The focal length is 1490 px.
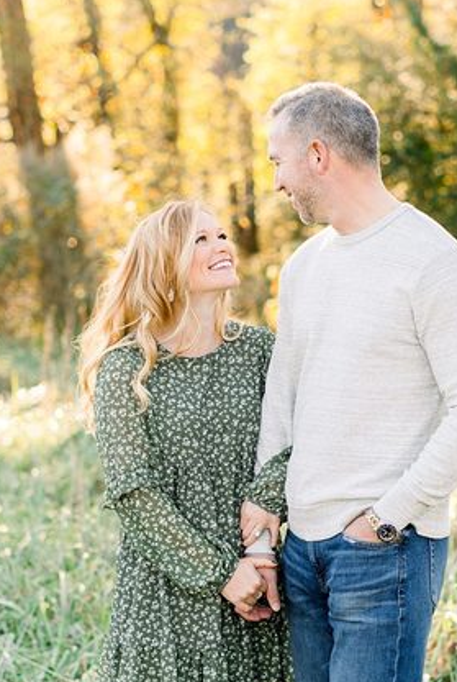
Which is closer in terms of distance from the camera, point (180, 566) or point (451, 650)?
point (180, 566)

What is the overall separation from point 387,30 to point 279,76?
92.3 inches

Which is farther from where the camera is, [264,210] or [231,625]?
[264,210]

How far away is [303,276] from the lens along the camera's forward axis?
307 centimetres

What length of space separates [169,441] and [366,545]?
465 millimetres

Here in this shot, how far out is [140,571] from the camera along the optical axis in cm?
308

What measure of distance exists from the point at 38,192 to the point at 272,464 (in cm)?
852

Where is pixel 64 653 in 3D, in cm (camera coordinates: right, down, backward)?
(-48, 92, -442)

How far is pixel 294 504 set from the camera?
300 cm

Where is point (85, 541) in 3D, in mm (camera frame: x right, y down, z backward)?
(-501, 706, -5261)

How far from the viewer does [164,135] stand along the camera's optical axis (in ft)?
53.5

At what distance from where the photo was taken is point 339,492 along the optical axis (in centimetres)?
291

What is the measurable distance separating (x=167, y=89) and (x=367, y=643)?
52.5 feet

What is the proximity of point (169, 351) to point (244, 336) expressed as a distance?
177mm

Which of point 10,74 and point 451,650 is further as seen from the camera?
point 10,74

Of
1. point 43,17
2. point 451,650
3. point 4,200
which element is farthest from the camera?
point 43,17

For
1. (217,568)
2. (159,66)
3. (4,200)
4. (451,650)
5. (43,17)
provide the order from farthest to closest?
1. (159,66)
2. (43,17)
3. (4,200)
4. (451,650)
5. (217,568)

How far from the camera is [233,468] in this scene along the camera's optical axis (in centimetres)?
309

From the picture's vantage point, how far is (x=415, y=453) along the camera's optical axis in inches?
115

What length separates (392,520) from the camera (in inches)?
111

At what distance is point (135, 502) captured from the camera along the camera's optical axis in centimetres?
300

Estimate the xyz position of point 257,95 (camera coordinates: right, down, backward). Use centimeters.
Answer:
(30, -251, -1525)

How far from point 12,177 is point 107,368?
8684 millimetres
